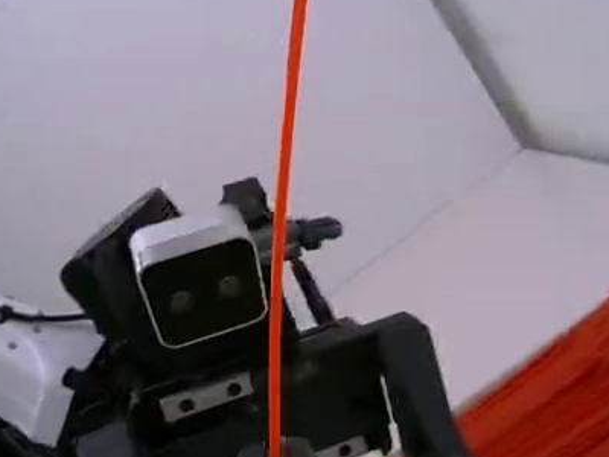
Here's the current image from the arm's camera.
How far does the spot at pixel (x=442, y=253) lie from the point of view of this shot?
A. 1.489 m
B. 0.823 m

B.

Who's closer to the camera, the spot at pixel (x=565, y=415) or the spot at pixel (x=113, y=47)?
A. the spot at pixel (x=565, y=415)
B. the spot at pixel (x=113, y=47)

A.

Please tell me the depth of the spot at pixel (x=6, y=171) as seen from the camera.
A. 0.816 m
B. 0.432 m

A.

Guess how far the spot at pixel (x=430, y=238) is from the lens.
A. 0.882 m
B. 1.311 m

A.

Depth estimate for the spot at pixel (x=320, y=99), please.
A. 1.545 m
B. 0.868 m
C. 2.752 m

B.

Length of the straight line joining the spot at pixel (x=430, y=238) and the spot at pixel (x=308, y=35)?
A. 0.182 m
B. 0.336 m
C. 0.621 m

B.

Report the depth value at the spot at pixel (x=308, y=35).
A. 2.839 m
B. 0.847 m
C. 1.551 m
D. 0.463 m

B.

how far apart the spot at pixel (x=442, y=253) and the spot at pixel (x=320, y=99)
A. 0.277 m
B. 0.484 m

A.

